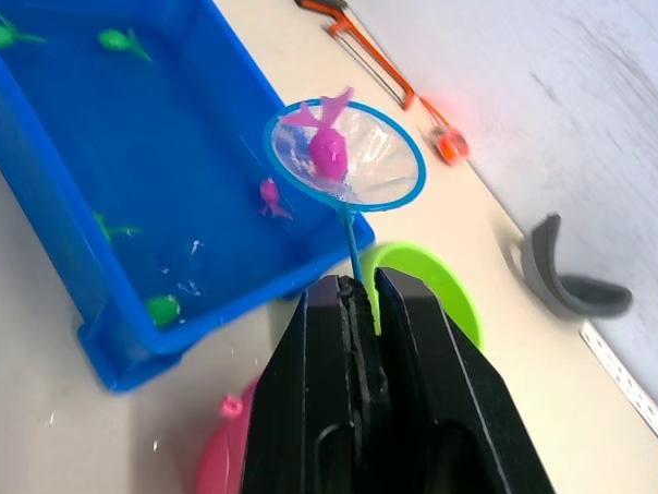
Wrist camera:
Question: From the camera's point of view, which is nearer: the spot at (145, 490) or the spot at (454, 302)?
Options: the spot at (454, 302) | the spot at (145, 490)
Answer: the spot at (145, 490)

Question: How far off is the spot at (145, 490) from the spot at (88, 462)?
Options: 63 mm | 32 mm | 17 mm
Answer: 32 mm

Question: If you measured from the camera, would the spot at (88, 462) or the spot at (564, 115) be closer?
Options: the spot at (88, 462) | the spot at (564, 115)
Answer: the spot at (88, 462)

Question: How far is the spot at (564, 115) located from the spot at (62, 269)?
Options: 375 mm | 621 mm
Answer: 621 mm

Question: What distance separates the spot at (62, 269) from the camera?
Options: 239 mm | 418 mm
Answer: 239 mm

Question: Compute the depth of the spot at (197, 486) in camera coordinates.
Options: 162 mm | 234 mm | 492 mm | 339 mm
Answer: 234 mm

Question: Along the viewing direction, how far away is the spot at (37, 336)?
Options: 229 mm | 160 mm
Answer: 229 mm

Question: If I drew a straight line from the spot at (197, 486) to the spot at (37, 336), how long would it be?
Options: 76 mm | 188 mm | 120 mm | 295 mm
Answer: 120 mm

